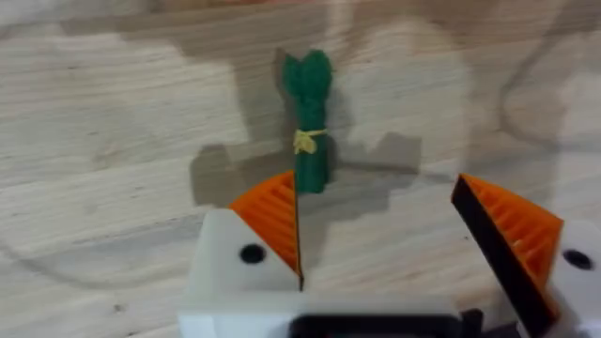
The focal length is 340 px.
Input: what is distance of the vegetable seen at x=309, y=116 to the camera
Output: 23.3 centimeters
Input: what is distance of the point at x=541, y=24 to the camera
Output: 28.8 centimeters
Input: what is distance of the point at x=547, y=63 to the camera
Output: 30.1 centimeters
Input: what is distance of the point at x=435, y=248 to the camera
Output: 33.2 centimeters
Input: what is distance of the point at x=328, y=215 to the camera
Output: 28.7 centimeters
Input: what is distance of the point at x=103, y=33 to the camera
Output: 20.4 centimeters
